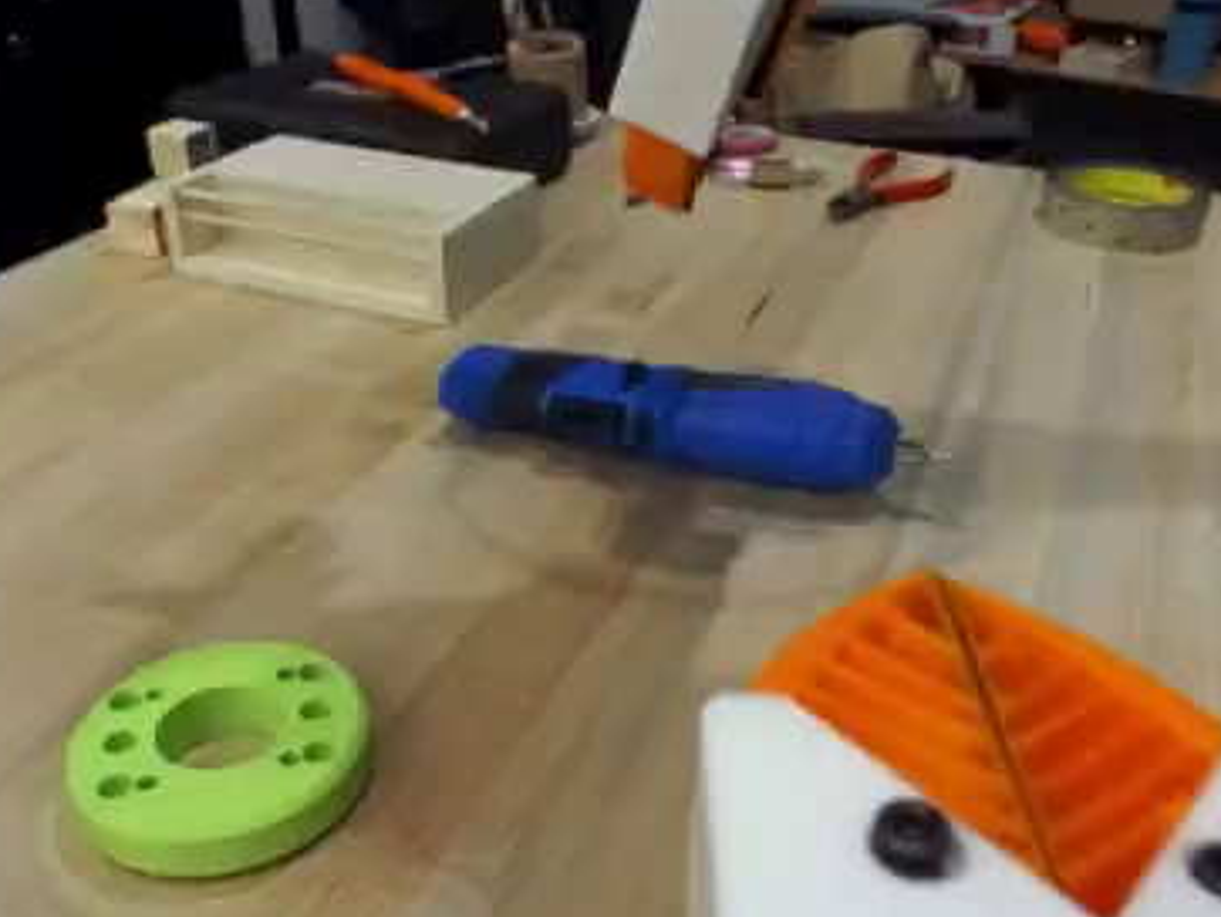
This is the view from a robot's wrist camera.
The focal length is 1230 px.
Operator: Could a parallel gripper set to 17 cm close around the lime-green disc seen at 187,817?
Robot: Yes.
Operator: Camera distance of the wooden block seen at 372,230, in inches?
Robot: 26.6 in.
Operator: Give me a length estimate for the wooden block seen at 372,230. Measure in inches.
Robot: 8.2 in.
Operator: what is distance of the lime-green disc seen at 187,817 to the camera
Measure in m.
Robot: 0.345 m.
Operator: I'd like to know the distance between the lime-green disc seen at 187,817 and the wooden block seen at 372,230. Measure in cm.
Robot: 41.1 cm.
